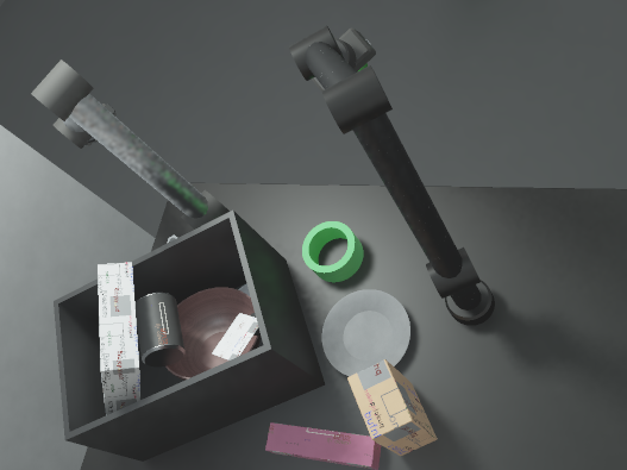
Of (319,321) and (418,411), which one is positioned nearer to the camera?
(418,411)

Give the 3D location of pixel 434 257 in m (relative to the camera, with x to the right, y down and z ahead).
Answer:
(0.169, 0.031, 0.996)

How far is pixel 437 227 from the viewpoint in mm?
952

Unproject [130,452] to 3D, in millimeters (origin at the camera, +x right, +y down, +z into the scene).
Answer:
(-325, 387, 1230)

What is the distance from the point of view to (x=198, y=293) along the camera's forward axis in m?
1.295

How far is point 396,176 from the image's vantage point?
86.5cm

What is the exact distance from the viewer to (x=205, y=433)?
1253 millimetres

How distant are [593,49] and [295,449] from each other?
1690 mm

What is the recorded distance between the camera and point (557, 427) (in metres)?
1.055

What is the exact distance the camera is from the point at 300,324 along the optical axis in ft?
4.066

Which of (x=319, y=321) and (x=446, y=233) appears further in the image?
(x=319, y=321)

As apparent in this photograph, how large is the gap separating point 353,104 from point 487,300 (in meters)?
0.497

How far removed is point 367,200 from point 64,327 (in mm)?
602

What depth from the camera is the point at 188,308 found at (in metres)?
1.301

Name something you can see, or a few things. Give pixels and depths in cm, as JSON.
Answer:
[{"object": "card", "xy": [237, 337], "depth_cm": 115.8}, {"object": "plate", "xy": [365, 331], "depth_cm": 122.4}, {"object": "box", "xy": [118, 336], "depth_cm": 108.9}]

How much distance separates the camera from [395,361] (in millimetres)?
1168

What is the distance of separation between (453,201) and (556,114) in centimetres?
109.3
